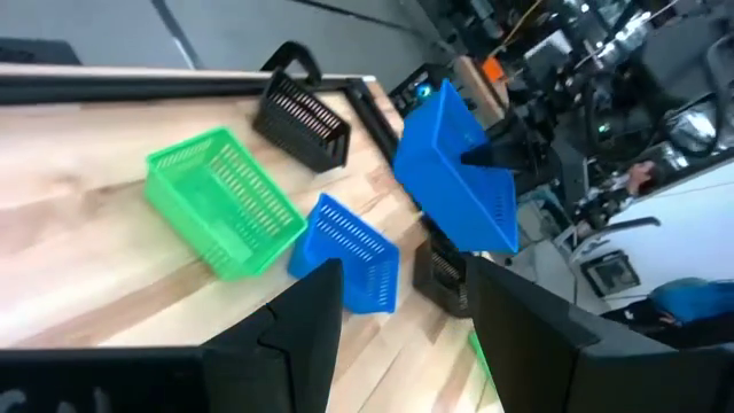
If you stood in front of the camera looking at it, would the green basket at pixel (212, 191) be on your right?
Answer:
yes
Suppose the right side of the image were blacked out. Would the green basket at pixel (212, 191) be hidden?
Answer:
no
